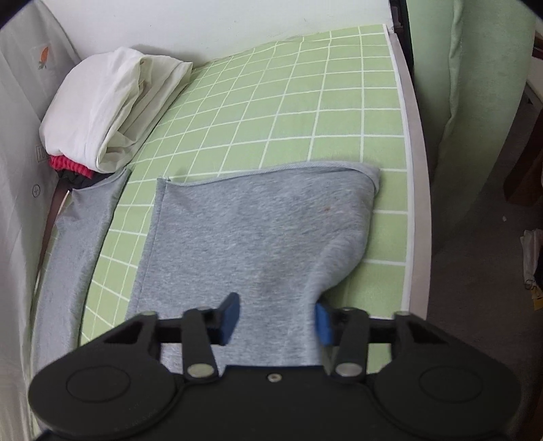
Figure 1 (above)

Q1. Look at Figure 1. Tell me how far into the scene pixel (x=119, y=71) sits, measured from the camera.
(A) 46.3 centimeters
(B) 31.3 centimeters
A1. (B) 31.3 centimeters

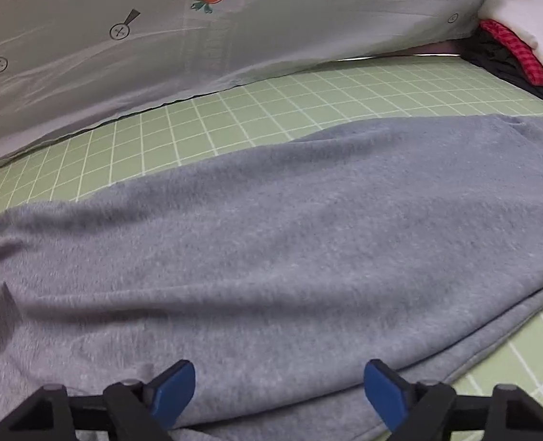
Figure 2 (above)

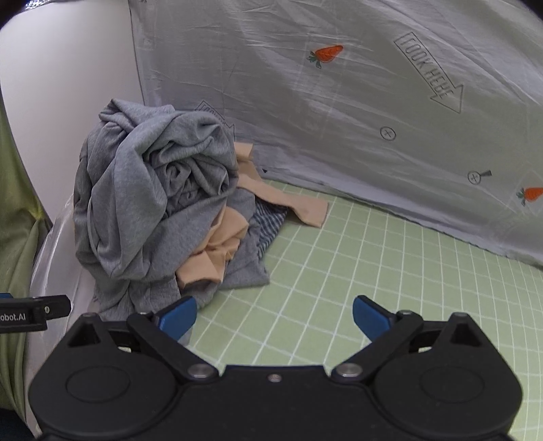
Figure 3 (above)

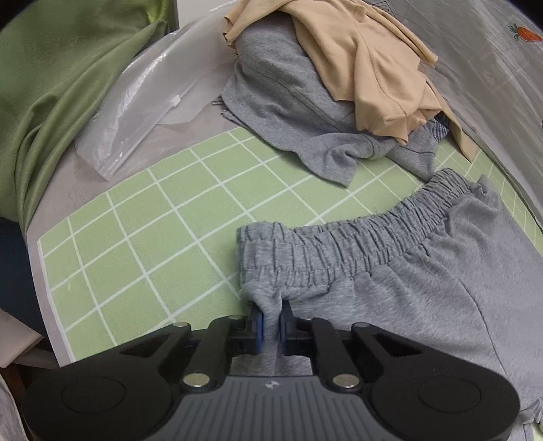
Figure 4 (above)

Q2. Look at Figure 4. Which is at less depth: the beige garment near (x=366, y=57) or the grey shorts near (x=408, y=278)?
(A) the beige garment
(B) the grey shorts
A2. (B) the grey shorts

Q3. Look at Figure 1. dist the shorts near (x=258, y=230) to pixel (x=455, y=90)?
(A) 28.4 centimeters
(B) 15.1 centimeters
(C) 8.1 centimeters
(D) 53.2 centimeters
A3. (A) 28.4 centimeters

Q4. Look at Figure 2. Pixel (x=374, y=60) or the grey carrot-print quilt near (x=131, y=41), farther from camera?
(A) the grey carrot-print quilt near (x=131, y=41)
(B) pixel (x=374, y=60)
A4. (B) pixel (x=374, y=60)

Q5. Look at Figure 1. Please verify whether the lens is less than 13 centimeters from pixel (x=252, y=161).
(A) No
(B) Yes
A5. (A) No

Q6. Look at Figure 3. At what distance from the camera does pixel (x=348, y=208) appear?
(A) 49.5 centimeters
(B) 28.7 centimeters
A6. (A) 49.5 centimeters

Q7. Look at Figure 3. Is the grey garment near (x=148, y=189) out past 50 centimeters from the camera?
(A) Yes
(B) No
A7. (B) No

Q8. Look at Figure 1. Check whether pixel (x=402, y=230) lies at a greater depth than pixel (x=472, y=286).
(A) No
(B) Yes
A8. (A) No

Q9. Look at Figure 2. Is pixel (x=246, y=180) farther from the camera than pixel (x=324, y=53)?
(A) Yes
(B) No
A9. (B) No

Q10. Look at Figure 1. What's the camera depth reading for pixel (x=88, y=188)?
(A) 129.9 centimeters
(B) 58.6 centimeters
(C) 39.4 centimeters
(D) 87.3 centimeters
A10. (C) 39.4 centimeters

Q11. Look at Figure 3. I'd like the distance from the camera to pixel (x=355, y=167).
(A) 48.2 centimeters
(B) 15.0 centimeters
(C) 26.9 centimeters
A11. (A) 48.2 centimeters

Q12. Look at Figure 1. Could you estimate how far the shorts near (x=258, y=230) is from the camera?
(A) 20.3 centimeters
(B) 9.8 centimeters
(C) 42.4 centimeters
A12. (A) 20.3 centimeters

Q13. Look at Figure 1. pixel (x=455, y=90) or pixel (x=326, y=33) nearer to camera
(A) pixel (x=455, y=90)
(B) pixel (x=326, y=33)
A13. (A) pixel (x=455, y=90)

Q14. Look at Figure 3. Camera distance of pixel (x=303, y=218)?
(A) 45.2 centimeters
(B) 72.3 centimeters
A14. (A) 45.2 centimeters

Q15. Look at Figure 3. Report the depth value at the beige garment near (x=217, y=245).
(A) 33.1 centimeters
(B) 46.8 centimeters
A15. (A) 33.1 centimeters

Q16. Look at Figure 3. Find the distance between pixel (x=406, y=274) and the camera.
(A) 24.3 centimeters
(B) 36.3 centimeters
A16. (B) 36.3 centimeters

